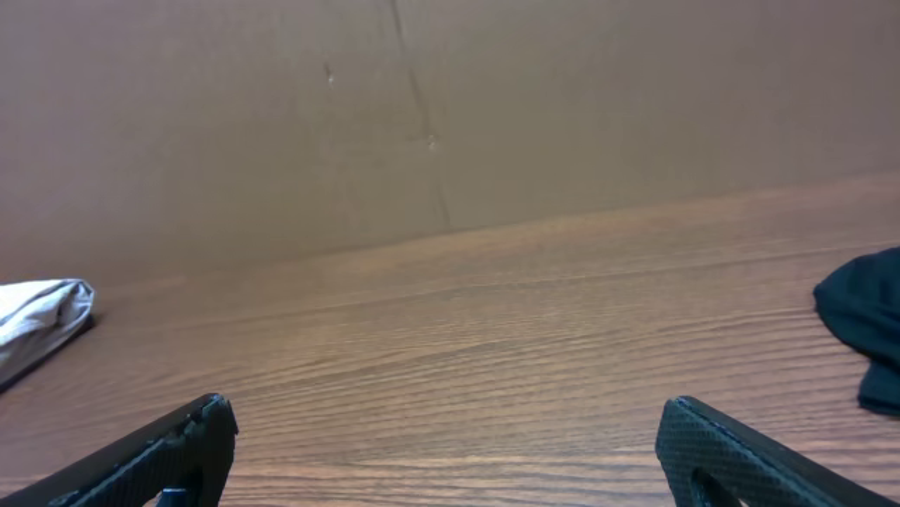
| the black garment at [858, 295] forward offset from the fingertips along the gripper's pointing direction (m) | 0.230 |
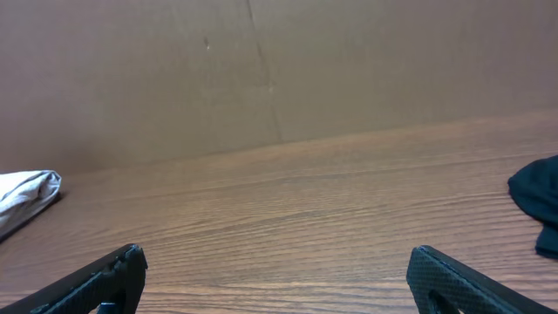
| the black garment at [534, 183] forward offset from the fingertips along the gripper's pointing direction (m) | 0.229 |
